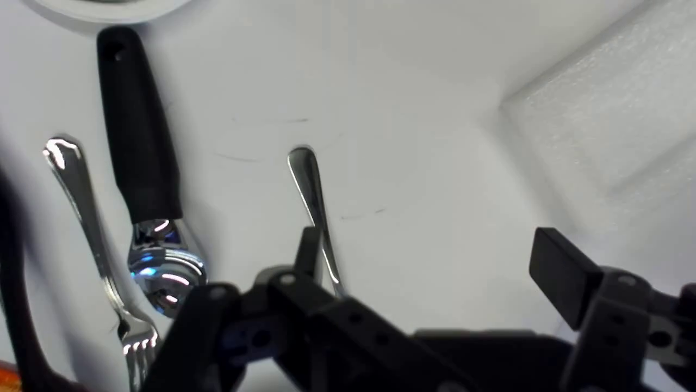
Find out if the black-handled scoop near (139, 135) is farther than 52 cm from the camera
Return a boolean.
false
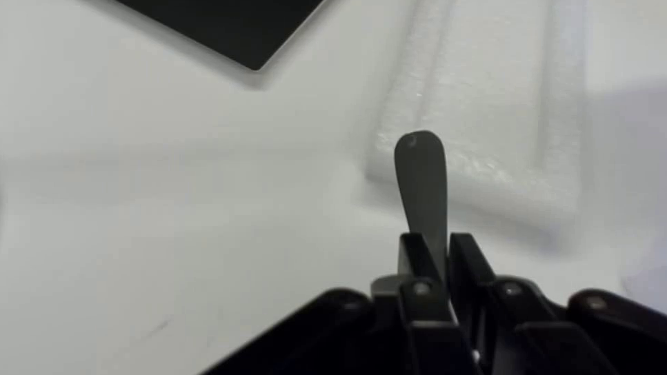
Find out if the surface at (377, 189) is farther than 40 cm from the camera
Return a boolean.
false
